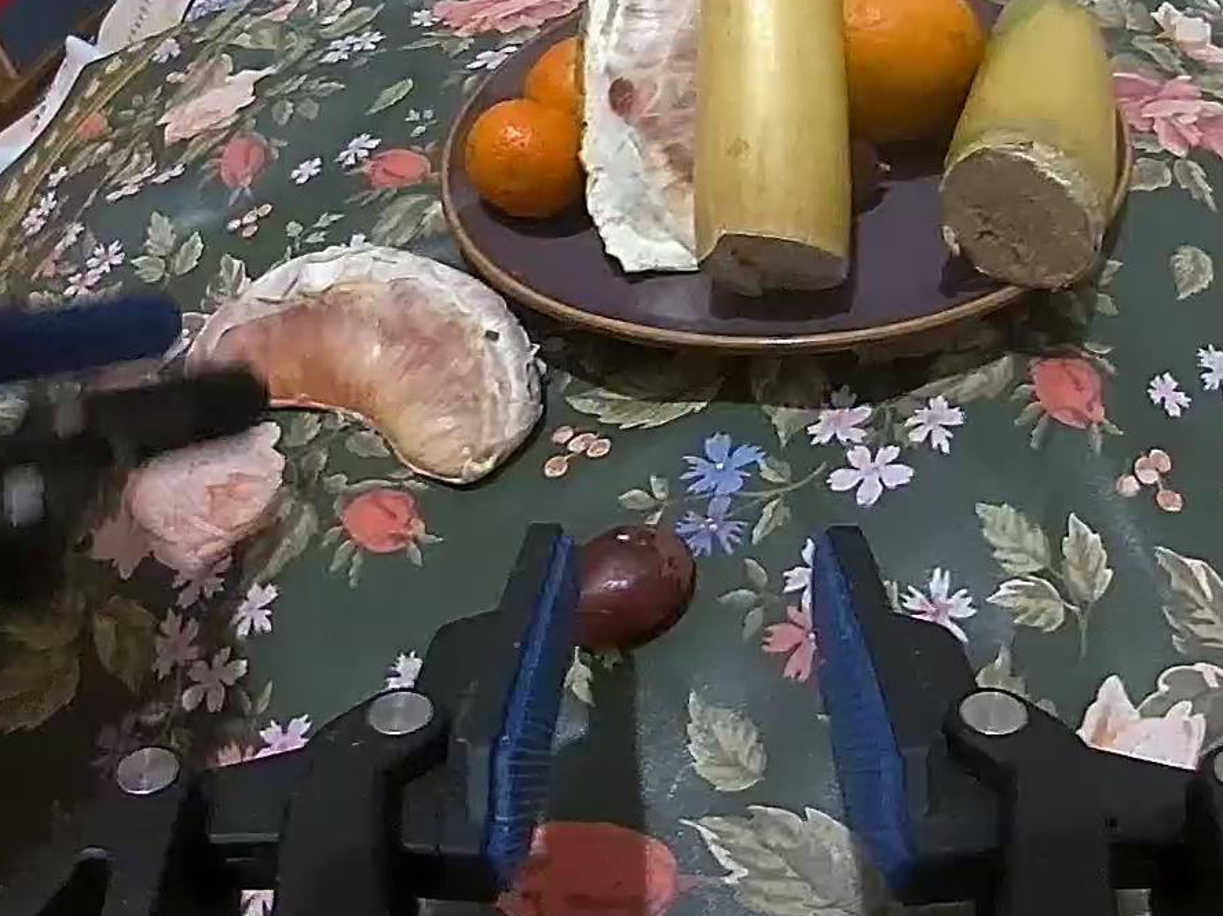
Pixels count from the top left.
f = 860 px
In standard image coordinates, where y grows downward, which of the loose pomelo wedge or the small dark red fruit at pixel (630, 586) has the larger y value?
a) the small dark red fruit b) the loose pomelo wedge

a)

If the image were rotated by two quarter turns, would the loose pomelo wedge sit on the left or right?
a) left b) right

b)

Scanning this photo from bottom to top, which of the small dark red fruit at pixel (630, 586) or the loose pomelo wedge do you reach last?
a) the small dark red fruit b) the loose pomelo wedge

b)

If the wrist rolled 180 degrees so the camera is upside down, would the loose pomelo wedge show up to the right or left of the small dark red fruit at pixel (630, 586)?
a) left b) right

b)

